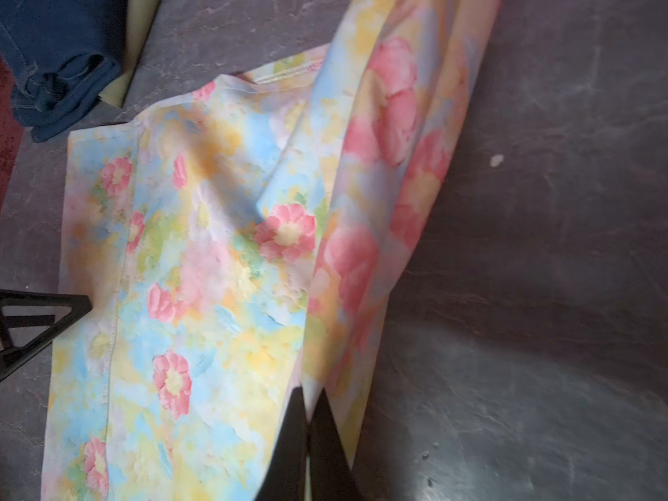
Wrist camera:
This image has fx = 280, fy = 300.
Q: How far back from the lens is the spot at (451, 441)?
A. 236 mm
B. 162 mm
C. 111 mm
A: B. 162 mm
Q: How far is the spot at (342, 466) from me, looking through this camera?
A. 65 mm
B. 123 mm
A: A. 65 mm
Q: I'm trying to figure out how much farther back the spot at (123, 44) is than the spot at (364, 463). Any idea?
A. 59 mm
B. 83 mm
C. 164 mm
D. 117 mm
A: D. 117 mm
